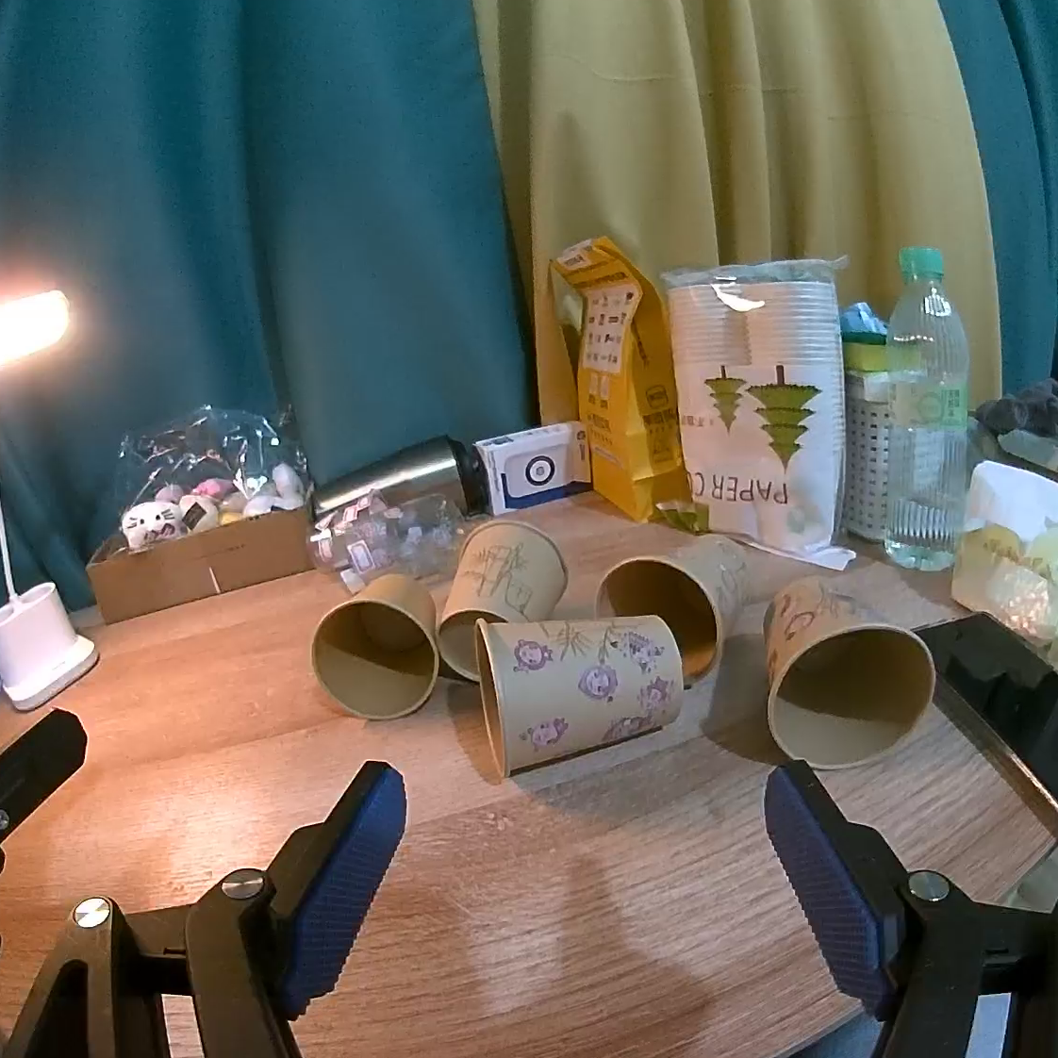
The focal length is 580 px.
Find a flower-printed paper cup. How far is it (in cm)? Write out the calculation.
Pixel: (564, 685)
Endpoints: (577, 620), (583, 750)
Apparent size = sqrt((583 - 577)^2 + (750 - 620)^2) = 130 px
Physical size ≈ 5.5 cm
Distance = focal length * physical size / apparent size = 580 * 5.5 / 130 = 24.5 cm
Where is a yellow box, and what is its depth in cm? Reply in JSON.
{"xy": [627, 387], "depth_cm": 47.8}
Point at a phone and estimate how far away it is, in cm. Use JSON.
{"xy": [999, 689], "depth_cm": 24.3}
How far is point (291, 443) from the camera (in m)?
0.540
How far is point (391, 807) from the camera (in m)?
0.105
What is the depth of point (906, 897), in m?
0.068
